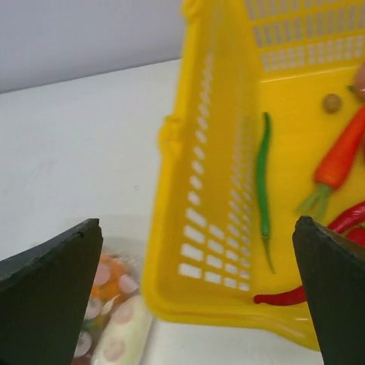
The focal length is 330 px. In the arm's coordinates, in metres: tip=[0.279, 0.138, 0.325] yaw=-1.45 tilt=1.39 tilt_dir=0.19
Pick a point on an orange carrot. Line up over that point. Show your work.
Orange carrot: pixel (341, 155)
Where the gripper would land: (280, 311)
Error right in the image ≈ 0.107 m
Error up in the image ≈ 0.190 m
Image right, in the arm's axes = (cos(yaw), sin(yaw)) = (cos(-1.45), sin(-1.45)) = (0.121, -0.993)
Image up, in the arm's axes = (-sin(yaw), cos(yaw)) = (0.993, 0.121)
Move = error right × image right + error up × image up = 0.107 × (0.121, -0.993) + 0.190 × (0.993, 0.121) = (0.202, -0.083) m
Target = tip + move = (0.279, 0.138) + (0.202, -0.083) = (0.481, 0.055) m
Length of the move = √(0.202² + (-0.083)²) = 0.218 m
Already lined up (within 0.02 m)? 0.218 ≥ 0.02, so no
